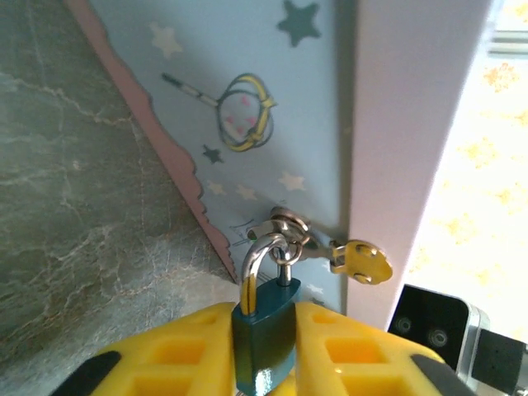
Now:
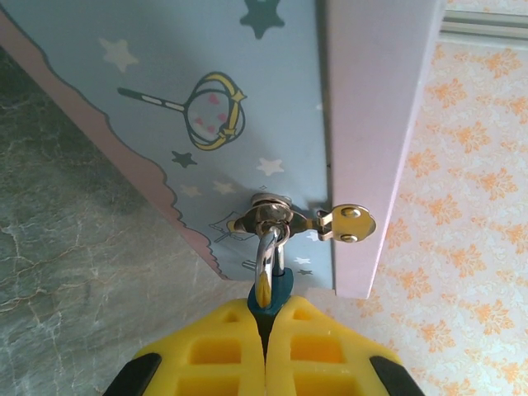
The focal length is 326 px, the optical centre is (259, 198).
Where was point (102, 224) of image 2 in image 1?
hidden
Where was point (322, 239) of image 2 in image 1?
moved
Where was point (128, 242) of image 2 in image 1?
hidden
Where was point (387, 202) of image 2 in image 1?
moved
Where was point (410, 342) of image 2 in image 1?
hidden
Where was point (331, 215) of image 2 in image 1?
moved
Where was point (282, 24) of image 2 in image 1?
moved
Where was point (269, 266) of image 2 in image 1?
moved
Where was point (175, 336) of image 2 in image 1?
on the gripper
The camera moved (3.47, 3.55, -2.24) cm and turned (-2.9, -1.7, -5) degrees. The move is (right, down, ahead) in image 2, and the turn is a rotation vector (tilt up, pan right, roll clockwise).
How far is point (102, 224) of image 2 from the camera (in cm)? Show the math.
In image 1: hidden, so can't triangulate
Estimated depth: about 15.1 cm
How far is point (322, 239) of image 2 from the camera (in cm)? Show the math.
In image 1: it moved, so can't triangulate
Estimated depth: about 9.8 cm
